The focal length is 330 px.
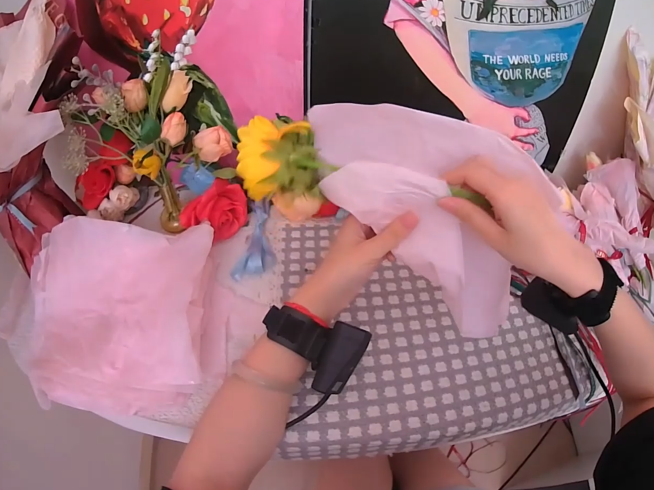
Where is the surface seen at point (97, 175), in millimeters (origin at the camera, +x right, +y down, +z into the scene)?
(-320, -91, 365)

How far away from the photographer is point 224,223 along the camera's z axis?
1.441 ft

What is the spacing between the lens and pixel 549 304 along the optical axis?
0.808 ft

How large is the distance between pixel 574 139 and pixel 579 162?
0.201ft

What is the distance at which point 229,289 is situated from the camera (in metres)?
0.406

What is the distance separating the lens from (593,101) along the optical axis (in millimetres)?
382

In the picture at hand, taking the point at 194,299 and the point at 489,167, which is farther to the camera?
the point at 194,299

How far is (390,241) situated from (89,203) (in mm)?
429

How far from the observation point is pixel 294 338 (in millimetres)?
285

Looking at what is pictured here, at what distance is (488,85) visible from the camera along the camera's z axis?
39.3 centimetres

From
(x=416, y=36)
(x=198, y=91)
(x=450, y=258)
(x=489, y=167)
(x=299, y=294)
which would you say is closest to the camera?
(x=489, y=167)

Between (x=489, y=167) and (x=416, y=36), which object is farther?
(x=416, y=36)

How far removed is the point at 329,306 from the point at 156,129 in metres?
0.254

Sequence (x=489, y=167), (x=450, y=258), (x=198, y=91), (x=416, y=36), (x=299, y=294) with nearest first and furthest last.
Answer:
(x=489, y=167)
(x=450, y=258)
(x=299, y=294)
(x=416, y=36)
(x=198, y=91)

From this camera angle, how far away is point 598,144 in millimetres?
447

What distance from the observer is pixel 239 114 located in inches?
17.32

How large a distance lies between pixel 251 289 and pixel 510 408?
0.348 m

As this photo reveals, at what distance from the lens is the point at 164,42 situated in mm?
342

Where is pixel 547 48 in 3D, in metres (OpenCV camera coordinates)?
(0.318, -0.283, 0.330)

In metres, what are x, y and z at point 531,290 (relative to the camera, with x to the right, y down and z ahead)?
(0.190, 0.045, 0.261)

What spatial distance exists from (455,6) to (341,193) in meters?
0.294

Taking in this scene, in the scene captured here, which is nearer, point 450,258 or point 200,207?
point 450,258

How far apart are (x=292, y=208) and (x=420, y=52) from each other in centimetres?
27.1
